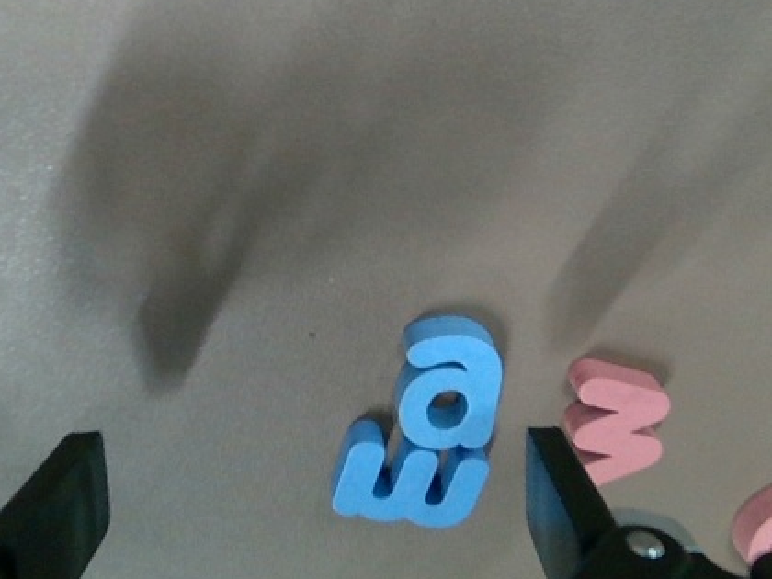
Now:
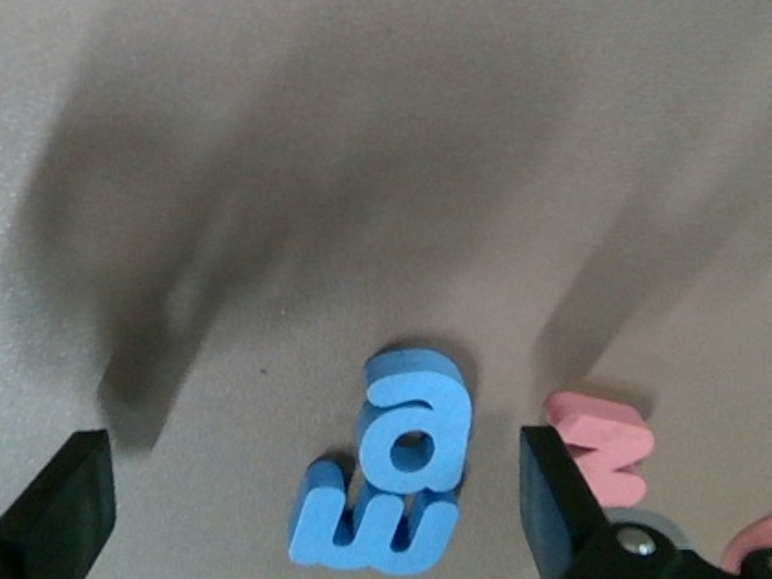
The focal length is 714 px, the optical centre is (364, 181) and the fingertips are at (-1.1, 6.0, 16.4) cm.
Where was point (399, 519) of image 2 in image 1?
[434, 474]
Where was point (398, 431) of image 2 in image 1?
[434, 390]
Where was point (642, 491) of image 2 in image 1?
[658, 453]
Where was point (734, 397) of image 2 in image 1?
[744, 366]
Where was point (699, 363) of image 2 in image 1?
[711, 332]
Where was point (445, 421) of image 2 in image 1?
[478, 382]
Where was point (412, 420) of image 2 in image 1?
[447, 380]
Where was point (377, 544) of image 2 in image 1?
[413, 498]
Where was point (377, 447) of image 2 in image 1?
[415, 406]
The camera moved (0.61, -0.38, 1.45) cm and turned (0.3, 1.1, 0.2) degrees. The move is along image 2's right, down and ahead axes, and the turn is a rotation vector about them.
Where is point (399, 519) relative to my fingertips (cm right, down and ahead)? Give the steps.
In image 1: (434, 474)
Lens distortion: small
With the camera's turn undone = (434, 474) rotated by (-0.3, -1.1, -0.2) degrees = (421, 478)
Disparity in y = 478 - 519 = -41 px
Pixels from centre = 478 - 181 = 297 px
Depth = (focal length * move down - pixels from centre * move ahead) / disparity = (714 * (-0.38) - 297 * 1.45) / (-41) = (-271.32 - 430.65) / (-41) = -701.97 / (-41) = 17.1 cm
Right of the camera = (x - centre x) * depth / focal length = (399 - 364) * 17.1 / 714 = 0.8 cm
Down from the camera = (y - centre y) * depth / focal length = (519 - 181) * 17.1 / 714 = 8.1 cm
Offset = (right, down, depth) - fingertips = (0.8, 8.1, 17.1) - (-1.1, 6.0, 16.4) = (1.9, 2.1, 0.7) cm
Is that point where the fingertips would close? no
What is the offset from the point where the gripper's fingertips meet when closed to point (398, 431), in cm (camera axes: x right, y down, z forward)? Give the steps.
In image 1: (434, 390)
Lens distortion: small
With the camera's turn undone = (434, 390) rotated by (-0.3, -1.1, -0.2) degrees = (421, 393)
Disparity in y = 393 - 431 = -38 px
Pixels from centre = 393 - 181 = 212 px
Depth = (focal length * move down - pixels from centre * move ahead) / disparity = (714 * (-0.38) - 212 * 1.45) / (-38) = (-271.32 - 307.4) / (-38) = -578.72 / (-38) = 15.2 cm
Right of the camera = (x - centre x) * depth / focal length = (398 - 364) * 15.2 / 714 = 0.7 cm
Down from the camera = (y - centre y) * depth / focal length = (431 - 181) * 15.2 / 714 = 5.3 cm
Offset = (right, down, depth) - fingertips = (0.7, 5.3, 15.2) - (-1.1, 6.0, 16.4) = (1.8, -0.7, -1.2) cm
Is that point where the fingertips would close? yes
